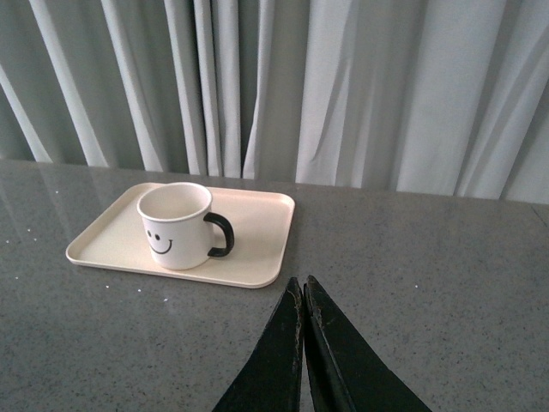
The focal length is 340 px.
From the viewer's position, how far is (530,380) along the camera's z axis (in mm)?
322

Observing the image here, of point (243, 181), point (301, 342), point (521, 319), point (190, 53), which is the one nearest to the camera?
point (301, 342)

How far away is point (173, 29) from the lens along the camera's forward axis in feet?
1.772

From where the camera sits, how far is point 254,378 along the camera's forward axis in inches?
2.44

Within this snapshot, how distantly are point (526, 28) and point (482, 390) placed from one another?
1.472 ft

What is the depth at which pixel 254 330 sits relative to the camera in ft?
1.223

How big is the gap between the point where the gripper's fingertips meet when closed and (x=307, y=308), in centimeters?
1.7

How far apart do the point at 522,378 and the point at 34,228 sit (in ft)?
2.190

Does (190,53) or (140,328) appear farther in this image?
(190,53)

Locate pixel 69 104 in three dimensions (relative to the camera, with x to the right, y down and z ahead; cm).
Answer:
(-39.8, -20.6, 65.8)

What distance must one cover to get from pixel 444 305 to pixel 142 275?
0.378 metres

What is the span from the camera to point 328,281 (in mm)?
438

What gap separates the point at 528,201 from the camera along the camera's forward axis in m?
0.597

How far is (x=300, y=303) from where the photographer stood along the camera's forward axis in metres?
0.085

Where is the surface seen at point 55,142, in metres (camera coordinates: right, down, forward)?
(-0.482, -0.148, 0.744)

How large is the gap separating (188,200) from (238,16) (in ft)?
0.980

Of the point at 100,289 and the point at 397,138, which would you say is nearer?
the point at 100,289

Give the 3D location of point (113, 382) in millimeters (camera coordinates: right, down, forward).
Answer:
(-153, 163, 321)

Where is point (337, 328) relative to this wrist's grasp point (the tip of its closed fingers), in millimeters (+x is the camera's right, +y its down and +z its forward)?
(6, 4, -25)

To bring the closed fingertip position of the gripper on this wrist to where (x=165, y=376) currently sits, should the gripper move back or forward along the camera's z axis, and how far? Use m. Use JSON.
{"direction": "forward", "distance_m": 0.226}

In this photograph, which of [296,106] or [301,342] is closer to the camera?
[301,342]

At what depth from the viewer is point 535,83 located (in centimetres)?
47.3

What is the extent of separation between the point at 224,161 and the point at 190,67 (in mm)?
182

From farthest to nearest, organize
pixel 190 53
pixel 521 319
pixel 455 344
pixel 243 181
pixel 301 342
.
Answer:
pixel 243 181 → pixel 190 53 → pixel 521 319 → pixel 455 344 → pixel 301 342

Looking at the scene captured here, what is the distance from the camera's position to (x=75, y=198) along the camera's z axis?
2.033 feet

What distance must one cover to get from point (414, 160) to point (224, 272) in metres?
0.381

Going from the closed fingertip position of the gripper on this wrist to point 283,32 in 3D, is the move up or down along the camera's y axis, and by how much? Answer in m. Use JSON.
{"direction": "up", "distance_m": 0.298}
